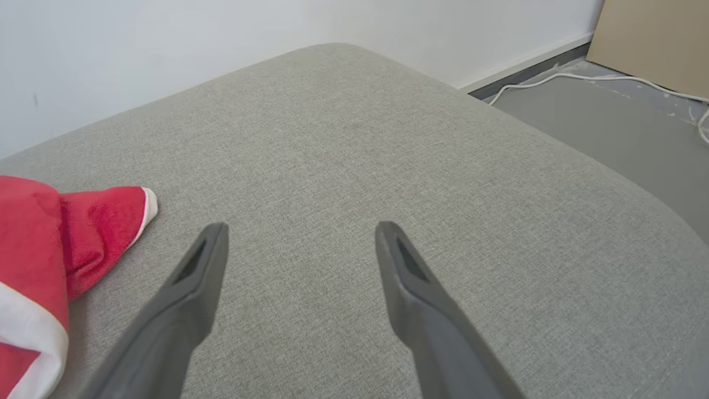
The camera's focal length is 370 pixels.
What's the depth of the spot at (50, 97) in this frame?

45.5 cm

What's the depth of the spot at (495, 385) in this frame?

6.6 cm

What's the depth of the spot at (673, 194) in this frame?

73.3 cm

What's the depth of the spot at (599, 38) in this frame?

102.1 cm

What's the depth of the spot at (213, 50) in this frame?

54.2 cm

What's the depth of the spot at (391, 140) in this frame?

30.4 cm

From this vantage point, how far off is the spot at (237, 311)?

19.9 cm

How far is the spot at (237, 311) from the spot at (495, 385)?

16.3 cm

